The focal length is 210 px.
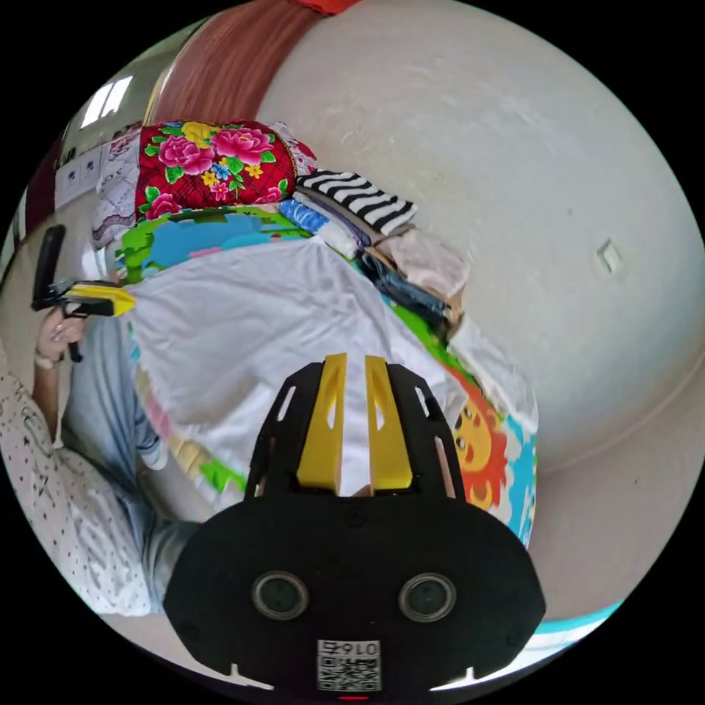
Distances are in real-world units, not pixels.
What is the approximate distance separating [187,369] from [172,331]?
10.2 cm

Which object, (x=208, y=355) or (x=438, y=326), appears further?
(x=438, y=326)

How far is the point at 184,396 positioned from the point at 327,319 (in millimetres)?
367

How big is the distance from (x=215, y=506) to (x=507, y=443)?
841mm

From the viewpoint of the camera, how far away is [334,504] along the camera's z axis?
4.8 centimetres

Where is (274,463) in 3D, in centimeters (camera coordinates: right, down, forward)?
(-2.8, 3.6, 6.2)

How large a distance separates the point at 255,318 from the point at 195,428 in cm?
26.5

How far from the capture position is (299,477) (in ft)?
0.195

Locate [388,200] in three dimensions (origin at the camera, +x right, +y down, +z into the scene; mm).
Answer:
(163, -776, 838)

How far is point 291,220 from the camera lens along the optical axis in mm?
816

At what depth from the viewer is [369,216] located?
706 millimetres

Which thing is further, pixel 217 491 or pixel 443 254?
pixel 443 254

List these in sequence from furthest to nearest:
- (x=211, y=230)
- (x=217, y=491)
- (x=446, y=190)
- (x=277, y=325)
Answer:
(x=446, y=190)
(x=211, y=230)
(x=277, y=325)
(x=217, y=491)

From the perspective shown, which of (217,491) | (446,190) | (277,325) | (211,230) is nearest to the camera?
(217,491)

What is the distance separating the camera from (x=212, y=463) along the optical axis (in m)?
0.254

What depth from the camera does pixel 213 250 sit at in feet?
1.646

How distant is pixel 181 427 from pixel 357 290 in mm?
591

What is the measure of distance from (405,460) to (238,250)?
2.399 ft

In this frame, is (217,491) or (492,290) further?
(492,290)

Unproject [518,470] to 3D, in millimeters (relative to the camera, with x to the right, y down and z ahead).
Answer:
(573, 391, 529)

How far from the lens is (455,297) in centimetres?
73.5

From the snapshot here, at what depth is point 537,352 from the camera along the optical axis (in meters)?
0.901

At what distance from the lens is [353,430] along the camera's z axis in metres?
0.378
